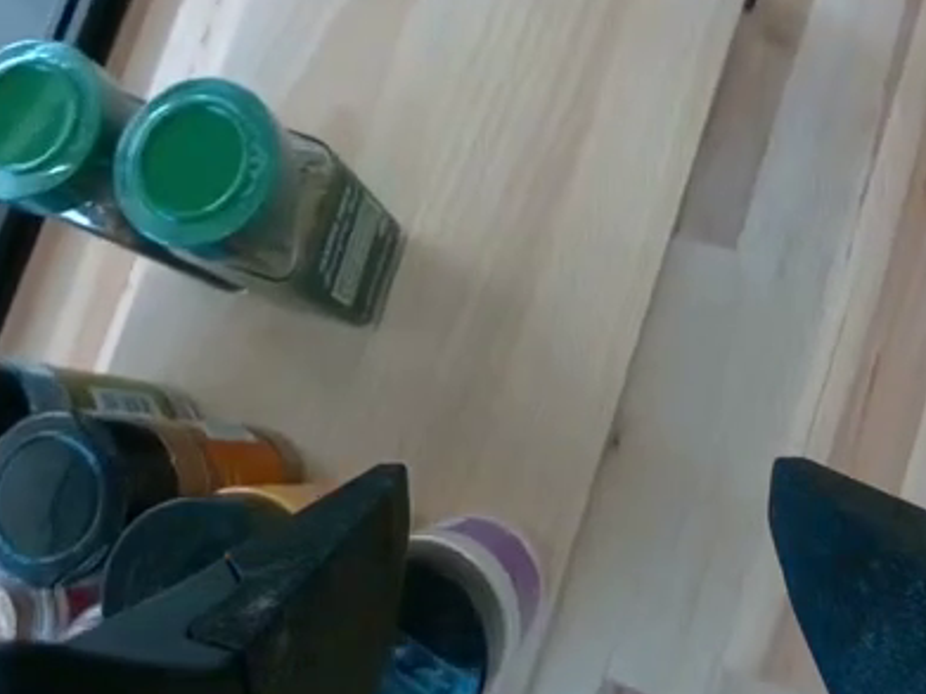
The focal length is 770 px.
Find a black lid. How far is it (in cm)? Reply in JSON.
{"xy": [185, 534], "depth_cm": 17.2}
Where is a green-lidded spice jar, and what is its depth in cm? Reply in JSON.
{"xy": [238, 190], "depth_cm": 18.8}
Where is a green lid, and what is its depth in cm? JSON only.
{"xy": [202, 157], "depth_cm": 19.1}
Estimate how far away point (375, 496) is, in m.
0.091
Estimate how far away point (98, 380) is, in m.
0.253
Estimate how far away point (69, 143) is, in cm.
19.6
